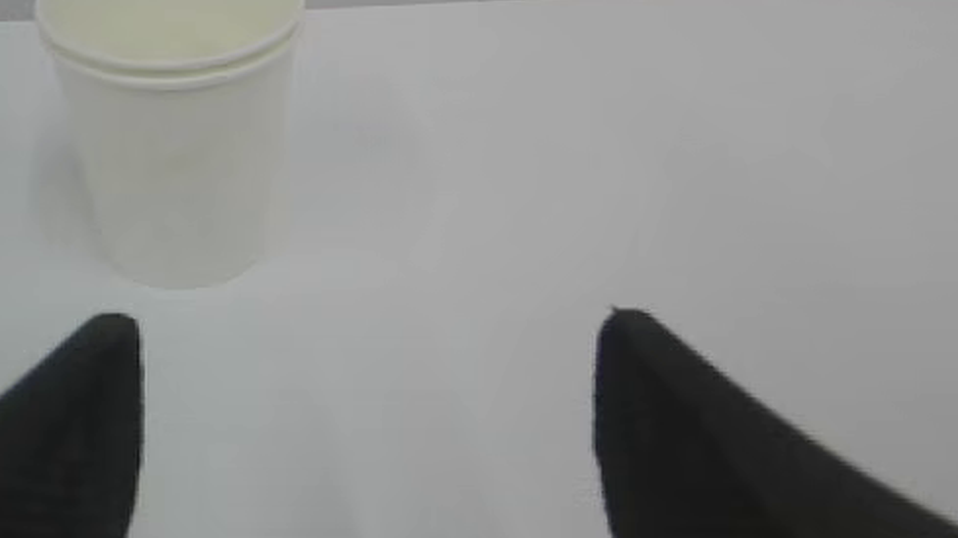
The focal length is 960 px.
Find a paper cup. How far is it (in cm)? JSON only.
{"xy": [167, 36], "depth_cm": 30.6}
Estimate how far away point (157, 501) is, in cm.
22.9
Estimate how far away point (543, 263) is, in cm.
30.9
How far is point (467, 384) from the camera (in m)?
0.27
